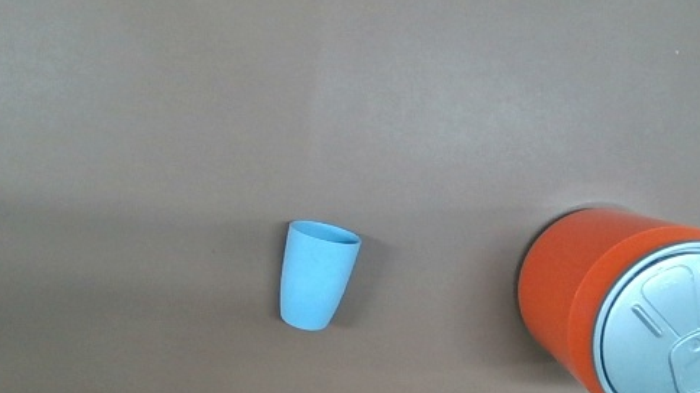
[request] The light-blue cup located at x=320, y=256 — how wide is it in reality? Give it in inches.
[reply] 2.8in
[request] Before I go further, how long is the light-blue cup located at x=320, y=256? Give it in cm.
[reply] 11.8cm
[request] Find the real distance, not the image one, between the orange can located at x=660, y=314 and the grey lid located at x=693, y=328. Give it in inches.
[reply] 1.2in
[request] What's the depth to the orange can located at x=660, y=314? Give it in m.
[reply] 0.459m
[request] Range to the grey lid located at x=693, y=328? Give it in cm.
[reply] 46.1cm
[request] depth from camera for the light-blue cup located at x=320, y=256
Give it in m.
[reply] 0.579m
